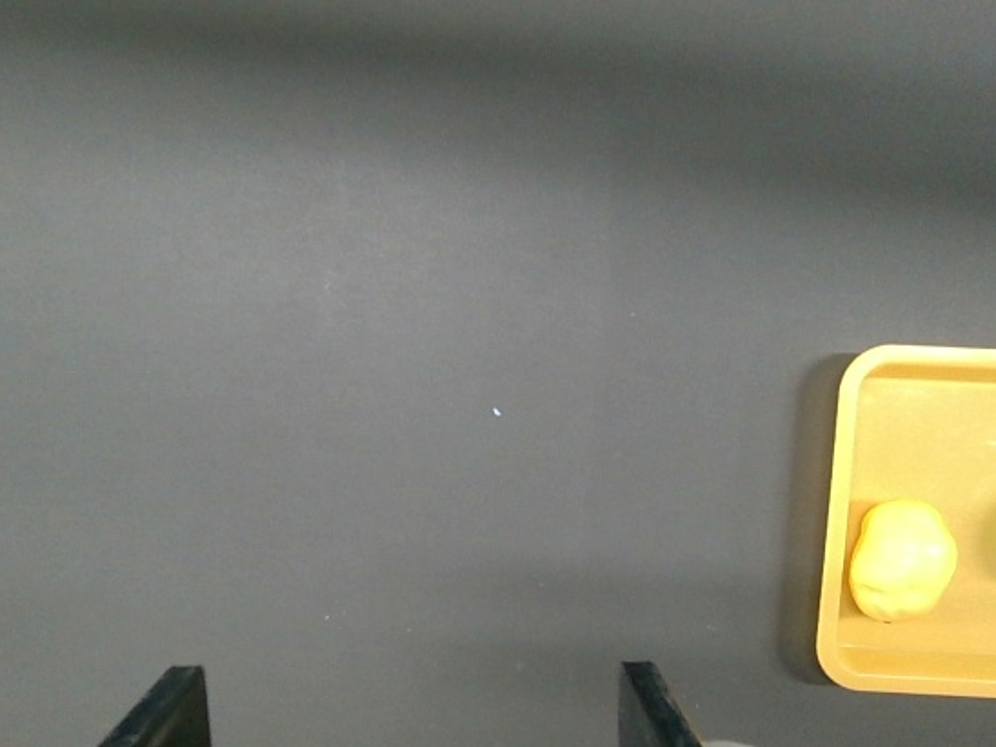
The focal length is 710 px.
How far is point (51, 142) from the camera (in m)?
0.54
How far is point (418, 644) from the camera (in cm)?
57.0
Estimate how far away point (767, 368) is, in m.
0.55
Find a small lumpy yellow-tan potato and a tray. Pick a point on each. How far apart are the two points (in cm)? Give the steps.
Small lumpy yellow-tan potato: pixel (904, 558), depth ≈ 50.2 cm
Tray: pixel (936, 422), depth ≈ 54.3 cm
Difference across the image ≈ 11.2 cm
Depth difference = 54.3 - 50.2 = 4.1 cm
Total distance = √(difference across the image² + depth difference²) = √(11.2² + 4.1²) = 11.9 cm
